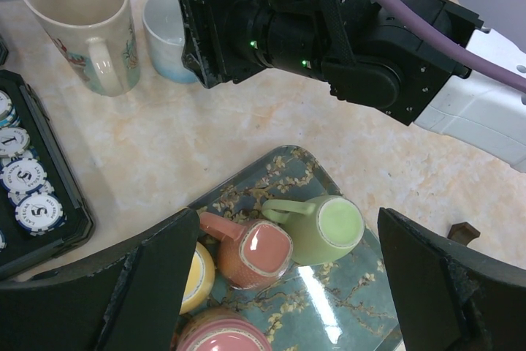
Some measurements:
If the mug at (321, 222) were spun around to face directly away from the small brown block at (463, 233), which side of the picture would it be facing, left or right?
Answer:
left
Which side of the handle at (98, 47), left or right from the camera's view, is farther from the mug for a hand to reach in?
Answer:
left
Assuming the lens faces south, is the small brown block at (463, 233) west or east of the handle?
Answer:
west
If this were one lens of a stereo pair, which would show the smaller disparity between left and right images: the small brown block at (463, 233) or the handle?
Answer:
the small brown block
